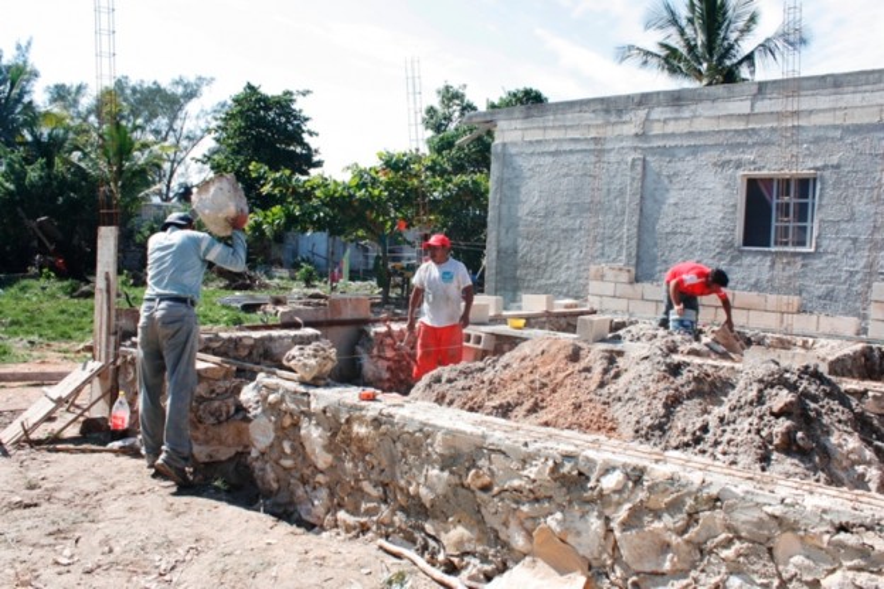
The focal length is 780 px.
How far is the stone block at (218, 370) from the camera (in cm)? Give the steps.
Edge pixels: (195, 370), (235, 369)
True size ≈ 25.1 cm
Size in pixels = √((235 − 195)² + (370 − 369)²) = 40 px
Distance from the camera = focal length × true size / size in pixels = 780 × 25.1 / 40 = 489.4 cm
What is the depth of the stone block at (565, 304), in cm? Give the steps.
Edge pixels: (553, 304), (580, 303)
True size ≈ 34.3 cm
Size in pixels = √((580 − 553)² + (304 − 303)²) = 27 px
Distance from the camera = focal length × true size / size in pixels = 780 × 34.3 / 27 = 990.9 cm
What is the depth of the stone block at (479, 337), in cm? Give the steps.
Edge pixels: (463, 332), (495, 342)
True size ≈ 30.6 cm
Size in pixels = √((495 − 463)² + (342 − 332)²) = 34 px
Distance from the camera = focal length × true size / size in pixels = 780 × 30.6 / 34 = 702.0 cm
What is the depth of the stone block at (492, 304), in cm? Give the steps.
Edge pixels: (474, 304), (503, 304)
True size ≈ 33.3 cm
Size in pixels = 503 − 474 = 29 px
Distance from the camera = focal length × true size / size in pixels = 780 × 33.3 / 29 = 895.7 cm
